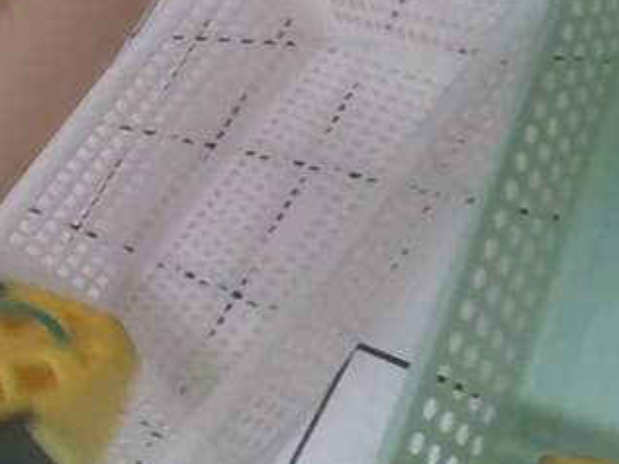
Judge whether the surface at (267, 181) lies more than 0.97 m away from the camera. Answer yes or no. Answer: no
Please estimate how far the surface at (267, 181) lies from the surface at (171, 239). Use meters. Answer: Approximately 0.084 m.
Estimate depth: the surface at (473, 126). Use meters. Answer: The surface at (473, 126) sits about 0.371 m away.
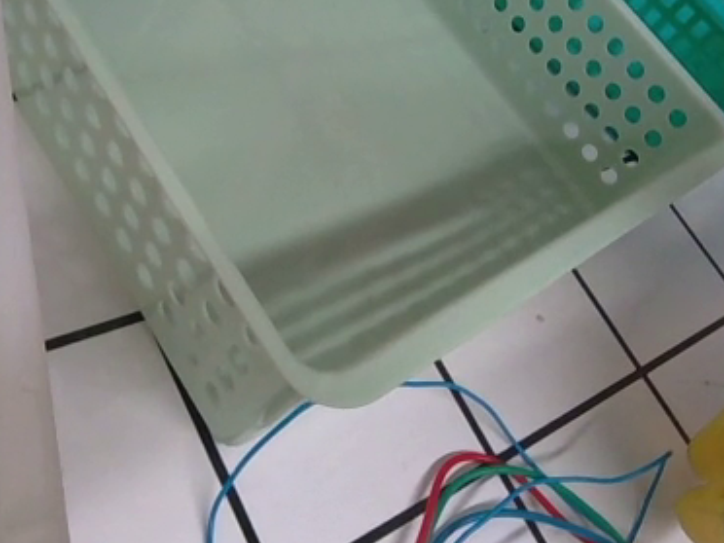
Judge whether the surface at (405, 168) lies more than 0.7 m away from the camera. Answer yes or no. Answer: no
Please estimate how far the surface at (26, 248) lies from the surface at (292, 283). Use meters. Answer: Approximately 0.153 m.
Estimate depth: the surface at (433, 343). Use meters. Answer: The surface at (433, 343) sits about 0.210 m away.
